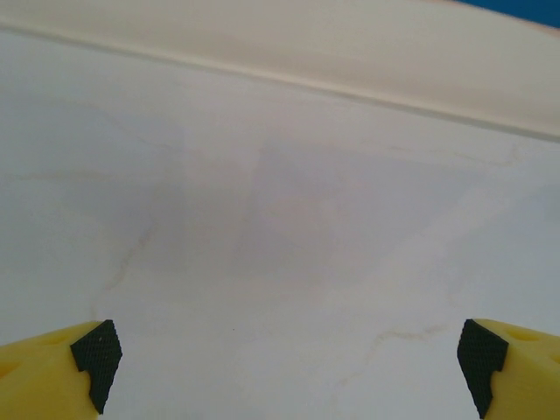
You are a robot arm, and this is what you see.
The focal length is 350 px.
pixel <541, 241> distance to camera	38.8 cm.
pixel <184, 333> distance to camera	25.1 cm.
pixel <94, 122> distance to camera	33.3 cm.
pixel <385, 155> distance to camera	40.3 cm.
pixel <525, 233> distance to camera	38.9 cm.
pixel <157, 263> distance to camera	27.4 cm.
